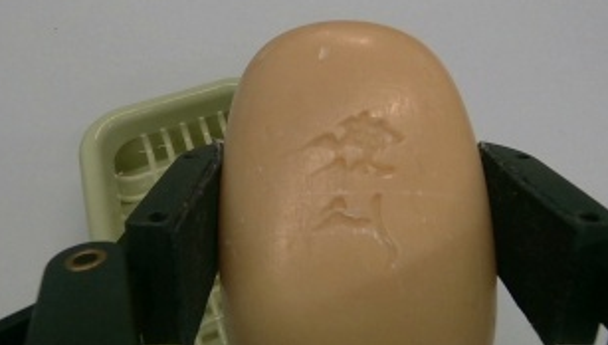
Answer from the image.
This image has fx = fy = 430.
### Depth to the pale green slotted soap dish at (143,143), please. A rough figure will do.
0.19 m

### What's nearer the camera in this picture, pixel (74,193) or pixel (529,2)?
pixel (74,193)

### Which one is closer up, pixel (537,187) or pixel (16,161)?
pixel (537,187)

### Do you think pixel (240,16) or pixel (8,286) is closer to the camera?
pixel (8,286)

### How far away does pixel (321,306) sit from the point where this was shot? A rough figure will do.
0.07 m

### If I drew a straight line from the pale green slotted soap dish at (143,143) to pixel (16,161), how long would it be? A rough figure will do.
0.07 m

